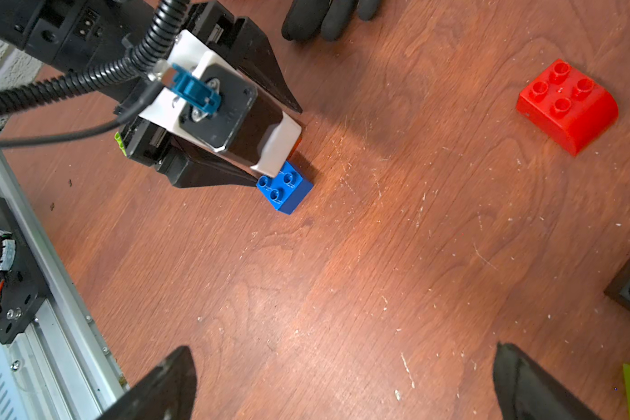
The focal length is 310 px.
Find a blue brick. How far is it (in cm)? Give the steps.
Pixel: (285, 191)
Endpoints: (270, 202), (297, 170)
Apparent size = √((297 − 270)² + (202 − 170)²) = 42 px
Actual size ≈ 3.2 cm
Distance from the camera = focal length × actual size / apparent size = 310 × 3.2 / 42 = 23.6 cm
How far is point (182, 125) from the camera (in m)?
0.139
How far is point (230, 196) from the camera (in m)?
0.280
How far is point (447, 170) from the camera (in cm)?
21.7
